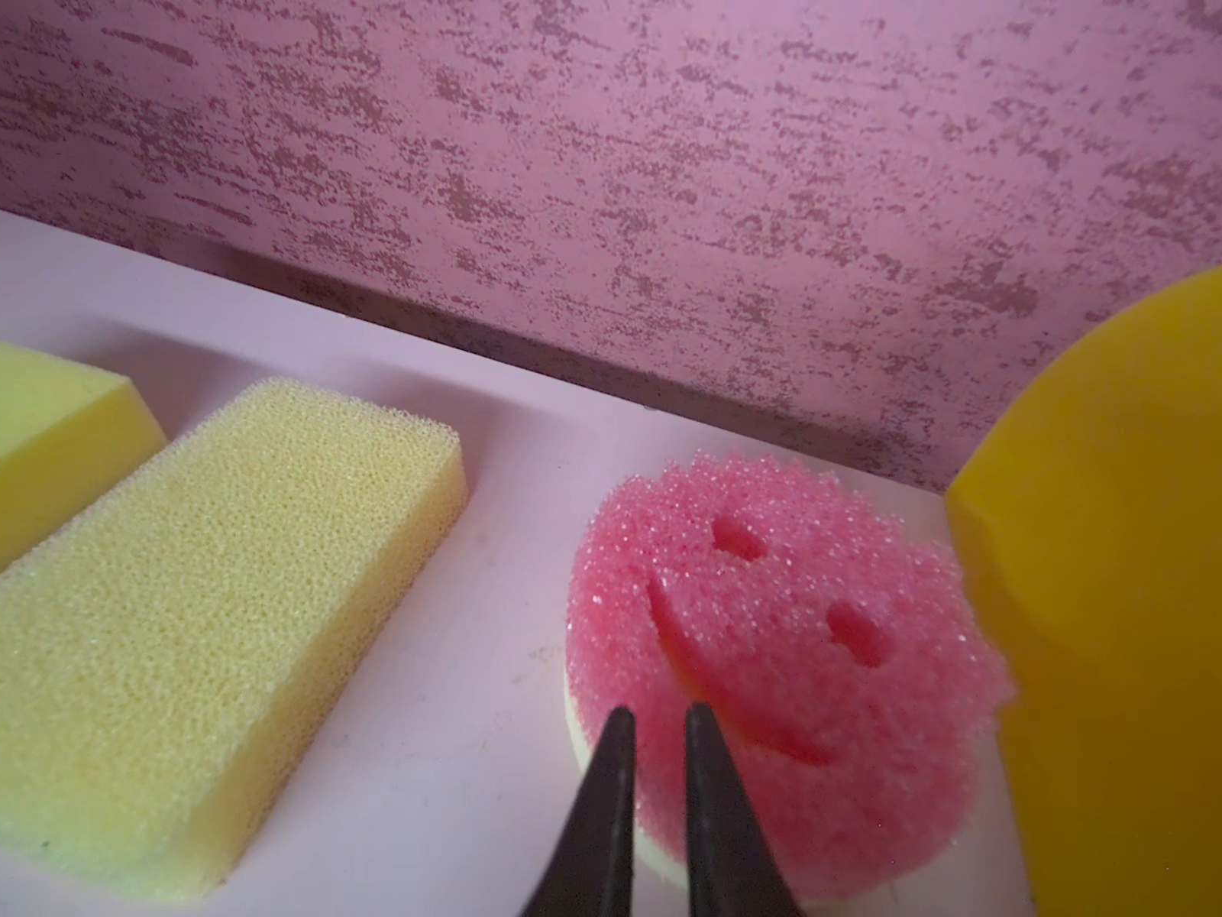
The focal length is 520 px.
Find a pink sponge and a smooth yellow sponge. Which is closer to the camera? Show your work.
Pink sponge: at (761, 600), depth ≈ 12.6 cm
Smooth yellow sponge: at (139, 673), depth ≈ 10.4 cm
Comparison: 10.4 < 12.6
Answer: smooth yellow sponge
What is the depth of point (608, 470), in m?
0.200
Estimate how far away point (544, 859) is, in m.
0.115
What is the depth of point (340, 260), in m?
0.350
